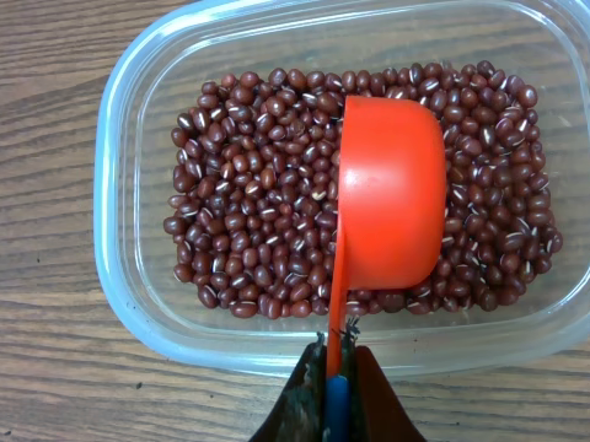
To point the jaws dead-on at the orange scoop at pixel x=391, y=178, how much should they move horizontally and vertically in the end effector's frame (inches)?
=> right by 0.4 inches and up by 1.5 inches
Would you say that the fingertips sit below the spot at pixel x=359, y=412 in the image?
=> no
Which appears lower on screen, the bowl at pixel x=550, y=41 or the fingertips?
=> the fingertips
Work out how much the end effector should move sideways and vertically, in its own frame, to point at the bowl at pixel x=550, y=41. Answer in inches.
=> right by 3.5 inches and up by 2.8 inches
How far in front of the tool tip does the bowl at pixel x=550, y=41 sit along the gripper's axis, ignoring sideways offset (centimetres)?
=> 12.4 centimetres
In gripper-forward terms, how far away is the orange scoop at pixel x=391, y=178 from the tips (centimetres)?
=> 2.3 centimetres
